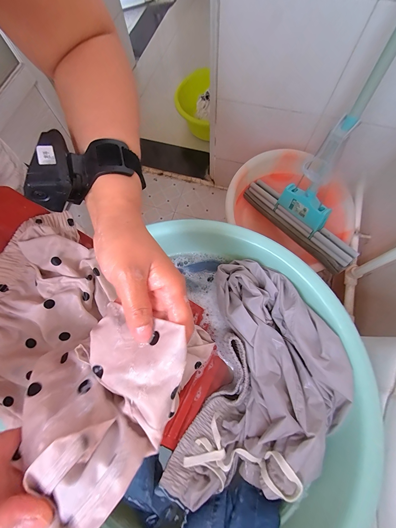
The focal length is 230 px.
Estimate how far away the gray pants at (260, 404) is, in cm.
32.1
